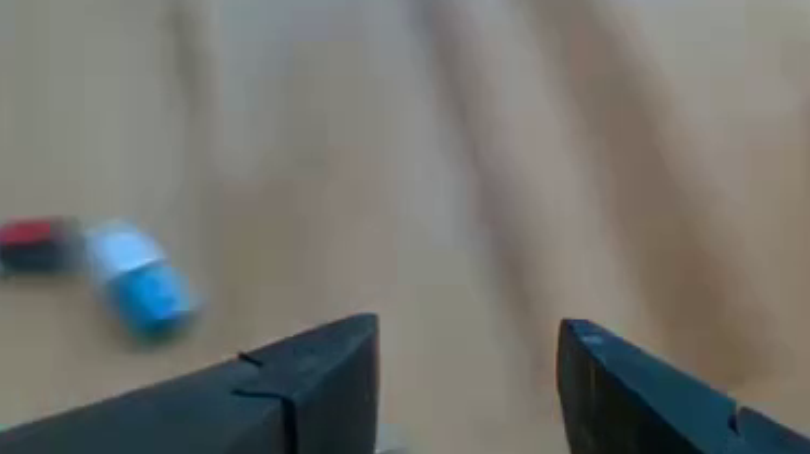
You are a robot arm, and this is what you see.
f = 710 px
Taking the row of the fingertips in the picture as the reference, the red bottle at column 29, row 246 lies above it.
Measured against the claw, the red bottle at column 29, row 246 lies left.
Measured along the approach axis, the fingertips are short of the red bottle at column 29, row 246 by 5in.
